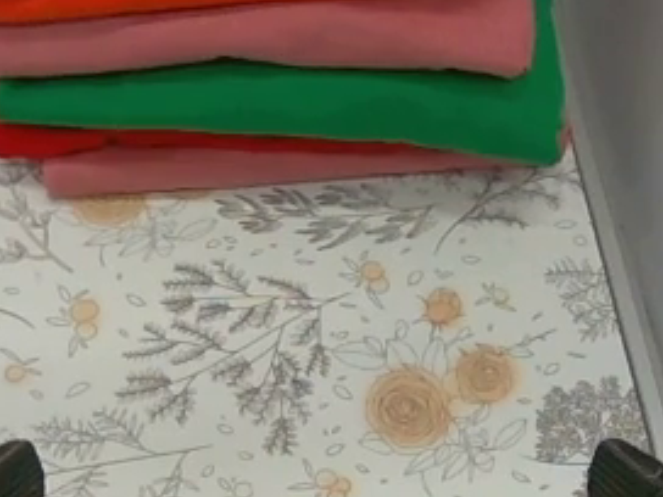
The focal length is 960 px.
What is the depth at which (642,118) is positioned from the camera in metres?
0.508

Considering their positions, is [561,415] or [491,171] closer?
[561,415]

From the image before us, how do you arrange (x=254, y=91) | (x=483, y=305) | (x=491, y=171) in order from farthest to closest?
(x=491, y=171) → (x=483, y=305) → (x=254, y=91)

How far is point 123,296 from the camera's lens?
0.451m

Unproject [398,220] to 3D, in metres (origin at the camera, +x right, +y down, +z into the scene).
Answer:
(0.034, -0.013, 0.486)

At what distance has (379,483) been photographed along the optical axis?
420 millimetres

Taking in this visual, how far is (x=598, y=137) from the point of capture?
20.89 inches

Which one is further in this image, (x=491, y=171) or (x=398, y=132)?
(x=491, y=171)

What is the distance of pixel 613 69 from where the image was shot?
0.536 m

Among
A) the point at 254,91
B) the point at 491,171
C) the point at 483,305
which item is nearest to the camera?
the point at 254,91

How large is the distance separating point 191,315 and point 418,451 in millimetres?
123

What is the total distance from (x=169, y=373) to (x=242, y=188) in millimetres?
105

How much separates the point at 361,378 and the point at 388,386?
0.013 m

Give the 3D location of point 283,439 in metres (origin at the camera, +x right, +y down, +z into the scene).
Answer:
(-0.021, 0.086, 0.425)

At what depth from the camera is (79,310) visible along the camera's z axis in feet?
1.459

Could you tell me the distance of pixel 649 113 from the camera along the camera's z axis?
50.1cm

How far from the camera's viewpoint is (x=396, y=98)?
42.7 centimetres

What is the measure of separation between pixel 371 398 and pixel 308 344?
0.039m

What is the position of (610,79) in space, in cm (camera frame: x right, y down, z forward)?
(15.4, -9.2, 53.9)

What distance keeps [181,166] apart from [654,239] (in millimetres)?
243

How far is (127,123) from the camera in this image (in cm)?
43.3

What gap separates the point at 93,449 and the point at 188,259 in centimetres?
10.3

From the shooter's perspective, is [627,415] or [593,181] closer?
[627,415]
